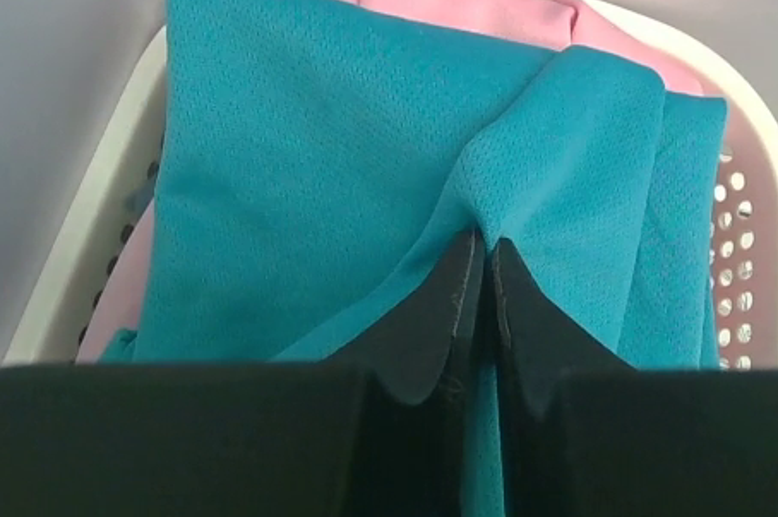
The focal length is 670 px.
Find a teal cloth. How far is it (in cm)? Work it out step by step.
Pixel: (341, 136)
Edge pixels: (162, 165), (706, 258)
Span in the image = √((706 − 162)² + (258 − 165)²) = 552 px
Actual span ≈ 15.2 cm
Distance = focal length × actual span / span in the image = 670 × 15.2 / 552 = 18.4 cm
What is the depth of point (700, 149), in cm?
19.8
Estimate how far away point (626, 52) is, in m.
0.238
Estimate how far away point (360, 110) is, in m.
0.176
